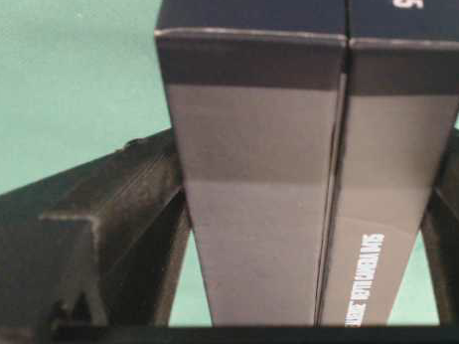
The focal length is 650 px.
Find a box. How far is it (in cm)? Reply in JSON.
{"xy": [251, 35], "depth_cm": 8.9}
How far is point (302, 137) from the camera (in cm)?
10.6
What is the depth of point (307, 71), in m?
0.093
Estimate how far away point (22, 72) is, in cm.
25.8
